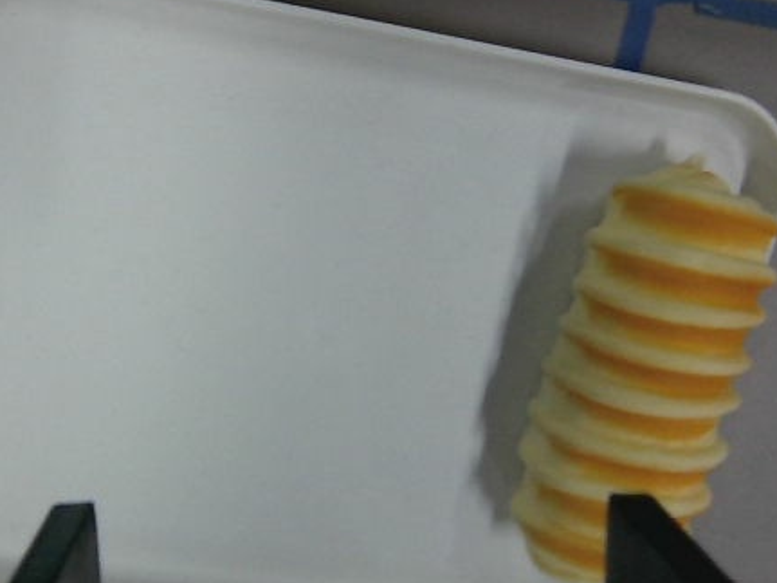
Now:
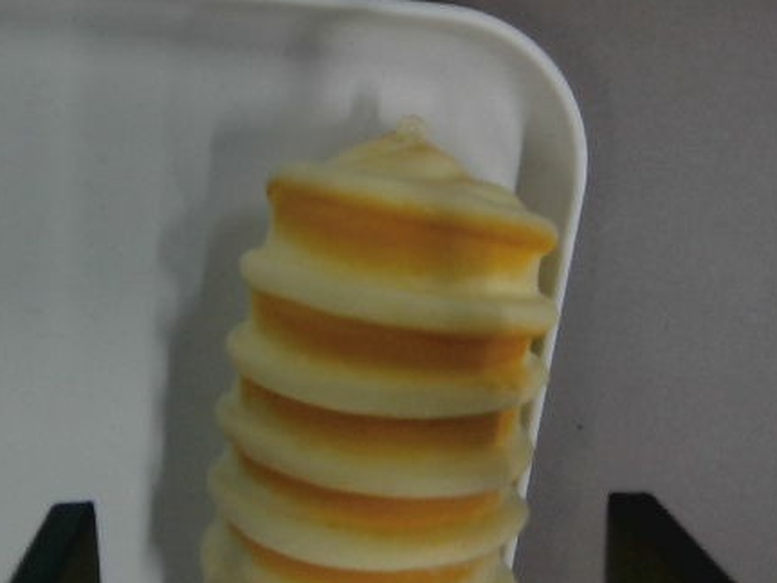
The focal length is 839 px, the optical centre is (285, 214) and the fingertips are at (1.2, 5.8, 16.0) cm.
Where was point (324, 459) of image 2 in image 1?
[650, 349]
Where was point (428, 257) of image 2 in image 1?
[724, 235]
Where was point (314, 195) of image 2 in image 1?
[656, 197]
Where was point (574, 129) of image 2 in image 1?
out of view
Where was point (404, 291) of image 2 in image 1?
[711, 254]
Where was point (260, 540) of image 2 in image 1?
[597, 399]
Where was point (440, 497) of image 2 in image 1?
[714, 375]
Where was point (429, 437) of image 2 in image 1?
[711, 340]
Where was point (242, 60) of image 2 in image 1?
[591, 113]
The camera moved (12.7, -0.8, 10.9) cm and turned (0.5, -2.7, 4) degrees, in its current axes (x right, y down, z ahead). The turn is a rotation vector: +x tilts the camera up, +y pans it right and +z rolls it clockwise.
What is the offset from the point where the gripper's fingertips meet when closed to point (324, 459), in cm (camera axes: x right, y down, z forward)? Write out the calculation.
In image 1: (650, 349)
Lens distortion: small
Corrected for the turn = (650, 349) rotated by (-0.5, 2.7, -4) degrees = (708, 332)
Disparity in x = 708 - 324 = 384 px
Pixels from centre = 708 - 285 = 423 px
Depth = (focal length × move right - pixels from centre × move ahead) / disparity = (839 × 12.7 - 423 × 10.9) / 384 = (10655.3 - 4610.7) / 384 = 6044.6 / 384 = 15.7 cm
Right of the camera = (x - centre x) × depth / focal length = (324 - 285) × 15.7 / 839 = 0.7 cm
Down from the camera = (y - centre y) × depth / focal length = (459 - 214) × 15.7 / 839 = 4.6 cm
From the fingertips = (right, down, depth) - fingertips = (0.7, 4.6, 15.7) - (1.2, 5.8, 16.0) = (-0.5, -1.2, -0.3) cm
Between the fingers? maybe
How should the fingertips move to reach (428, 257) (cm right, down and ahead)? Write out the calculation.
In image 1: (724, 235)
Lens distortion: small
Corrected for the turn = (724, 235) rotated by (-0.5, 2.7, -4) degrees = (776, 210)
Disparity in x = 776 - 428 = 348 px
Pixels from centre = 776 - 285 = 491 px
Depth = (focal length × move right - pixels from centre × move ahead) / disparity = (839 × 12.7 - 491 × 10.9) / 348 = (10655.3 - 5351.9) / 348 = 5303.4 / 348 = 15.2 cm
Right of the camera = (x - centre x) × depth / focal length = (428 - 285) × 15.2 / 839 = 2.6 cm
Down from the camera = (y - centre y) × depth / focal length = (257 - 214) × 15.2 / 839 = 0.8 cm
From the fingertips = (right, down, depth) - fingertips = (2.6, 0.8, 15.2) - (1.2, 5.8, 16.0) = (1.4, -5.0, -0.8) cm
Between the fingers? no
